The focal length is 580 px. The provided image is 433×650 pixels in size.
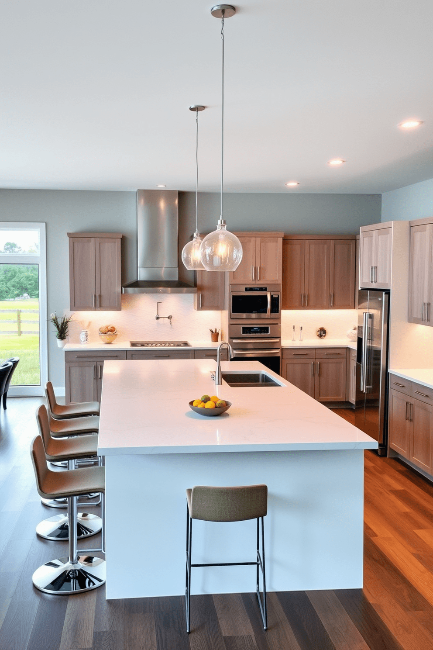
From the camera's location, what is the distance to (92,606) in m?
3.06

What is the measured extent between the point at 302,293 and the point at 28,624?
5.59 metres

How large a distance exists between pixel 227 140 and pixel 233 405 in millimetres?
2323

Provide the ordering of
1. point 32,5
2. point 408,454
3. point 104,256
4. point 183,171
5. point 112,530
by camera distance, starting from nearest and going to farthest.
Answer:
1. point 32,5
2. point 112,530
3. point 408,454
4. point 183,171
5. point 104,256

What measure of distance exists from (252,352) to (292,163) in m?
2.51

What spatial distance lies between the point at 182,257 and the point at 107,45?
5.40 feet

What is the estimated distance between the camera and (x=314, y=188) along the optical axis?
753 centimetres

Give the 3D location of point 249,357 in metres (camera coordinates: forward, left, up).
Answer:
(7.31, -0.42, -0.42)

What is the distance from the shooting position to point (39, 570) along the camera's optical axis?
3389 mm

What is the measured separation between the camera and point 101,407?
12.4 ft

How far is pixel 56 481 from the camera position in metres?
3.22

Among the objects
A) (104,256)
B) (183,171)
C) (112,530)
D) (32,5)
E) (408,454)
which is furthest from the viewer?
(104,256)

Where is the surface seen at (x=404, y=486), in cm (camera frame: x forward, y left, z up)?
(491, -160, -138)

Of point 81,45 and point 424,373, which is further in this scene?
point 424,373

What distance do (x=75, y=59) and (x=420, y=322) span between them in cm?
376

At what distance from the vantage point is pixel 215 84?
3.46m

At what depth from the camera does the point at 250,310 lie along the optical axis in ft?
24.2

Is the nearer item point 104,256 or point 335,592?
point 335,592

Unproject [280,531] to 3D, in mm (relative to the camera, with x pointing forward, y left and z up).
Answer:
(3223, -358, -1158)

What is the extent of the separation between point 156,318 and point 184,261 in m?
3.71

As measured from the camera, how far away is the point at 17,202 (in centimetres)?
760

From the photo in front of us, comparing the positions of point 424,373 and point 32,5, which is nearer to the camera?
point 32,5

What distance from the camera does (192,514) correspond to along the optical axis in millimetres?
2756
